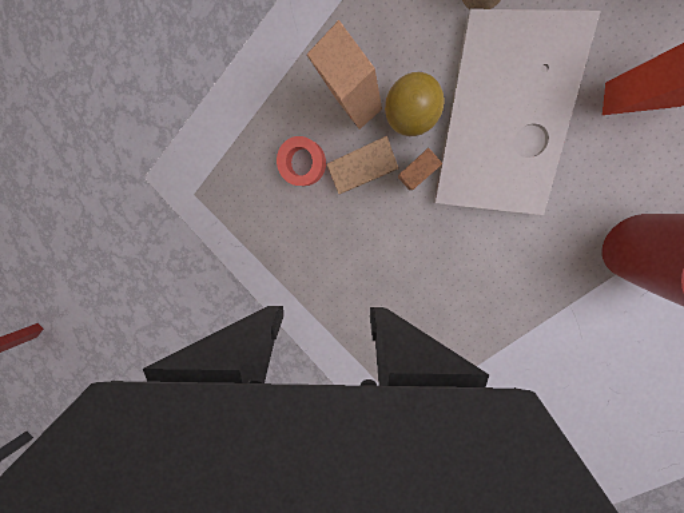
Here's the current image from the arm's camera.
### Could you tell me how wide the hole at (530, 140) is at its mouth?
3.2cm.

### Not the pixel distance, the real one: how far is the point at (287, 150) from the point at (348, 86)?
13.1cm.

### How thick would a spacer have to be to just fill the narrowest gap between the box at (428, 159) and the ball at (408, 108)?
1.8cm.

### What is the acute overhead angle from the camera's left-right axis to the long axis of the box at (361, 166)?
23°.

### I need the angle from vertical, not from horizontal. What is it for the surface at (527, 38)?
90°.

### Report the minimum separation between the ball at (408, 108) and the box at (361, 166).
1.0cm.

